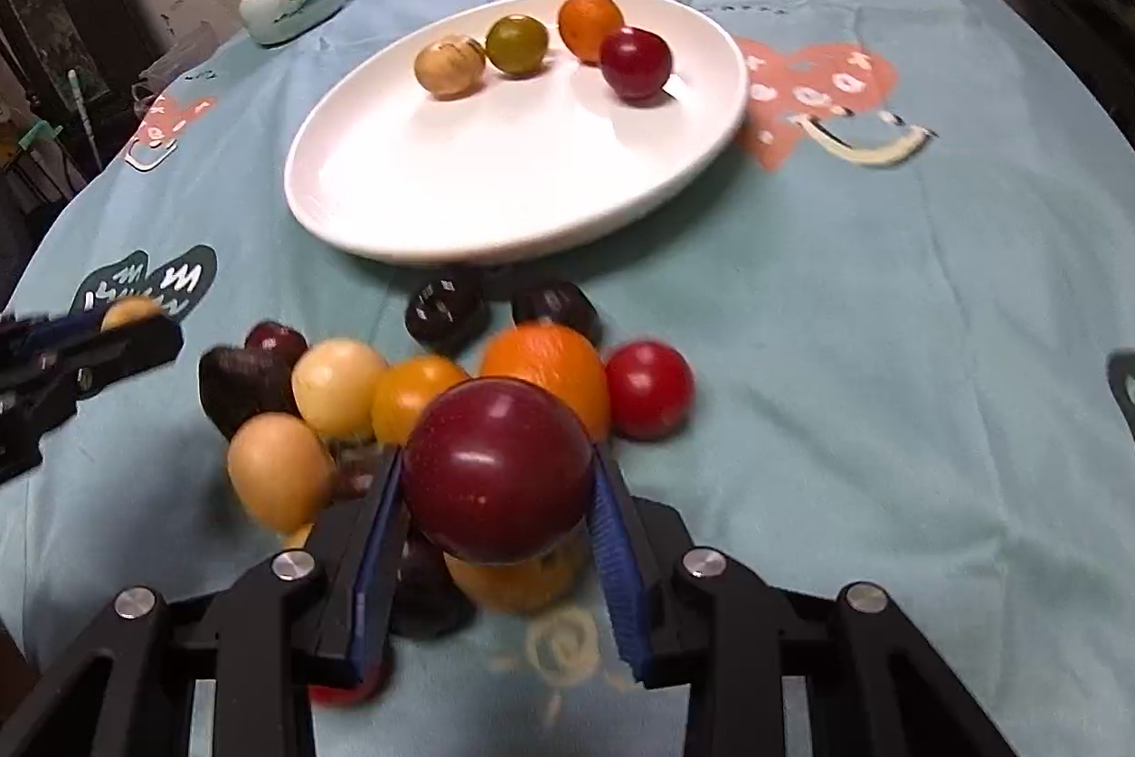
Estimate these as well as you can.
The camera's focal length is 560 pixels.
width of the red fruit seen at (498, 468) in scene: 3.7 cm
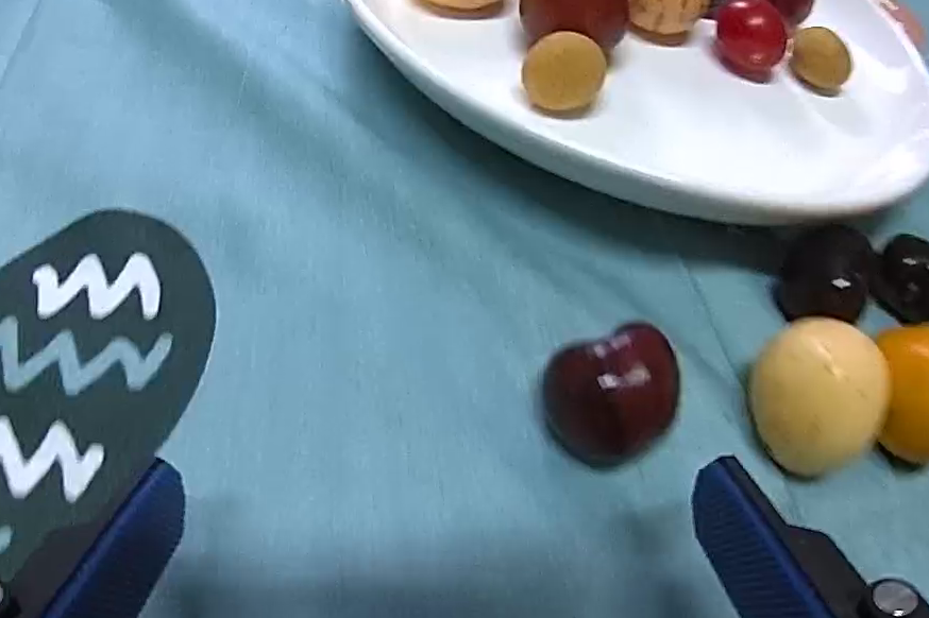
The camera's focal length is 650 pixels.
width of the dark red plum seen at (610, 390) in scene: 3.2 cm
